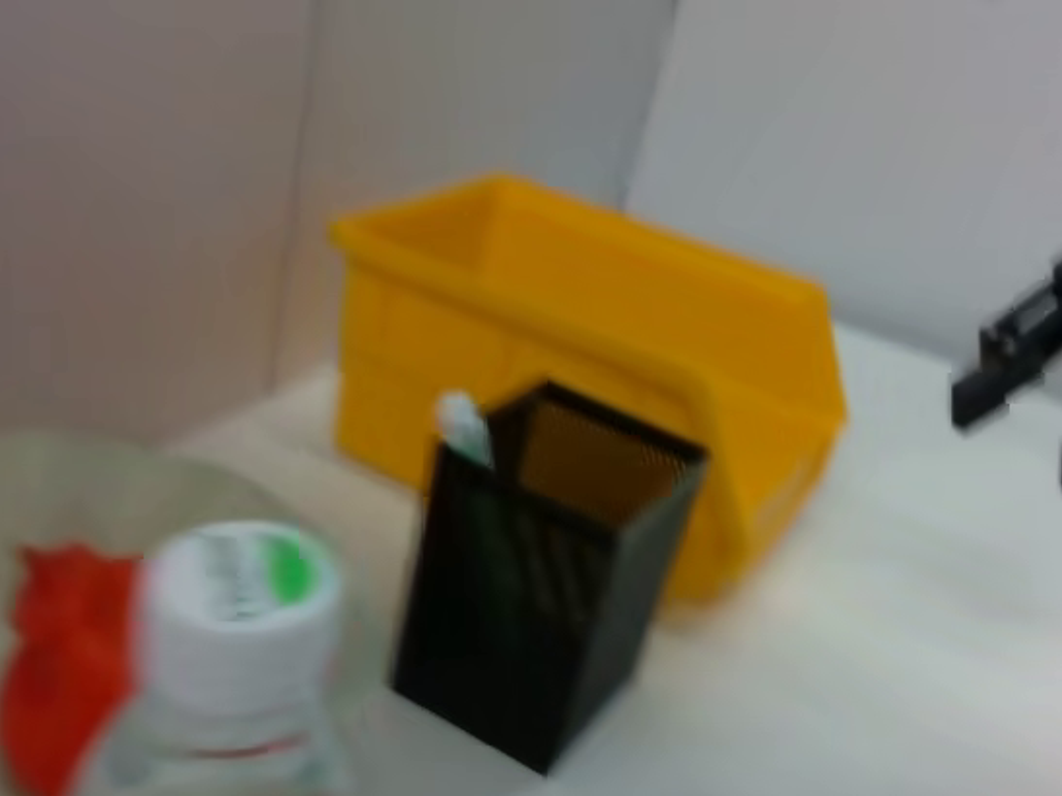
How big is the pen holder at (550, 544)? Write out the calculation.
Actual span ≈ 12.7 cm
Edges: (471, 732), (594, 401)
Apparent span = sqrt((594 - 471)^2 + (732 - 401)^2) = 353 px
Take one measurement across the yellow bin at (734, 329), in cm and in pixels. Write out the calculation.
Actual span ≈ 23.3 cm
Edges: (345, 286), (820, 469)
Apparent span = sqrt((820 - 345)^2 + (469 - 286)^2) = 509 px
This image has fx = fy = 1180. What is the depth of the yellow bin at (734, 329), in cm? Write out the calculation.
Depth = focal length * actual span / apparent span = 1180 * 23.3 / 509 = 54.0 cm
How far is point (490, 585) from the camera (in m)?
0.39
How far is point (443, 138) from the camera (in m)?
0.65
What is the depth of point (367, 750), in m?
0.41
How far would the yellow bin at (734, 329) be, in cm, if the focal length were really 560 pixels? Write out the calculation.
Depth = focal length * actual span / apparent span = 560 * 23.3 / 509 = 25.6 cm
